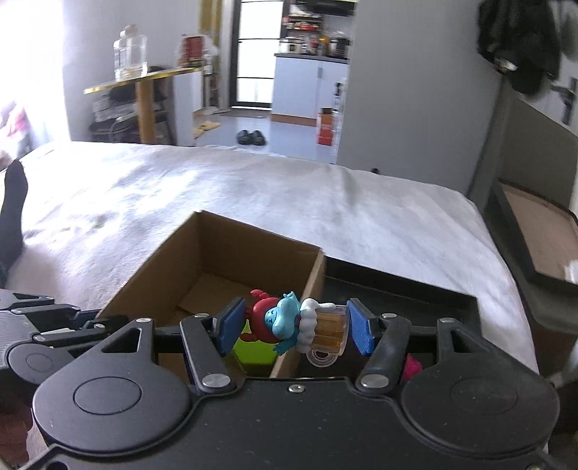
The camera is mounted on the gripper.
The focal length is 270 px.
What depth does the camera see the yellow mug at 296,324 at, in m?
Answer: Looks like 0.12 m.
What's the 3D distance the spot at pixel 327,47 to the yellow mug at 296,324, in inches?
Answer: roughly 117 in
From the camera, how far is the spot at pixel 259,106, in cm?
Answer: Roughly 297 cm from the viewpoint.
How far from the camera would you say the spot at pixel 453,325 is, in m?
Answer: About 0.08 m.
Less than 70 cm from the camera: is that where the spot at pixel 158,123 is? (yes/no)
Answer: No.
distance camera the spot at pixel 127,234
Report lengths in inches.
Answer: Its depth is about 16 in.
